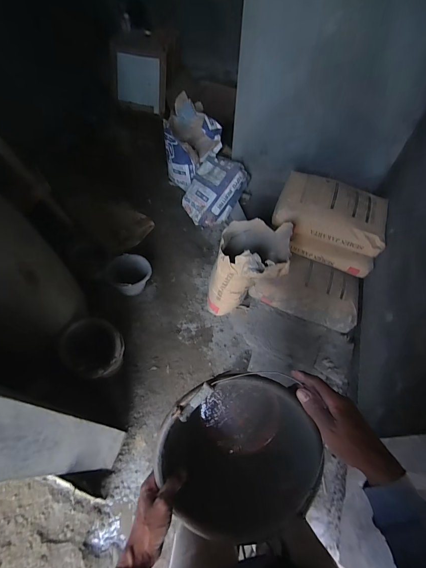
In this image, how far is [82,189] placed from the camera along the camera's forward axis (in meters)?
2.10

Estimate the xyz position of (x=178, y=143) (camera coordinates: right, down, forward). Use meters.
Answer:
(-0.252, -1.014, 2.113)

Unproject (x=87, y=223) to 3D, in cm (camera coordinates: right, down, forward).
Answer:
(-83.7, -40.4, 196.4)

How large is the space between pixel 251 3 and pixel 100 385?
2.04 m

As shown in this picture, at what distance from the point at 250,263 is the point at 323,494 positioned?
1051 millimetres

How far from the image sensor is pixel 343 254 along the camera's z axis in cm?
164.4

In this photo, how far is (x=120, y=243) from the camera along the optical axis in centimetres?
200.6

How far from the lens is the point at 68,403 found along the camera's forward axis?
1203mm

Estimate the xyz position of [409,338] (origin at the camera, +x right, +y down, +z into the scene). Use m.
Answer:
(0.726, 0.203, 1.061)

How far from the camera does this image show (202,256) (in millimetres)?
2025

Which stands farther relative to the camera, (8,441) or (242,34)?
(242,34)

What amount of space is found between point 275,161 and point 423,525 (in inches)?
86.51

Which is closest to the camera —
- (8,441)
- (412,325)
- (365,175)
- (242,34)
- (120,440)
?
(8,441)

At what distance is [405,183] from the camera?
5.068 ft

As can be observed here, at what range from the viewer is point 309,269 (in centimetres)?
170.5

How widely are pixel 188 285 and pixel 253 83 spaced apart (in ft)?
4.39

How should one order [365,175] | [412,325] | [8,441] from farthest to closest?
[365,175], [412,325], [8,441]

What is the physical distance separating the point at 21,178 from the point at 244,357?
161.3 cm

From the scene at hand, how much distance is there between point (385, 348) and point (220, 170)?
1617mm

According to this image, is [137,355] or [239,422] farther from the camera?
[137,355]

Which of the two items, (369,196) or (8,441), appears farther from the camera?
(369,196)

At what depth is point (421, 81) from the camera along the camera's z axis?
1.48m

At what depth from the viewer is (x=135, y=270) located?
1747 millimetres
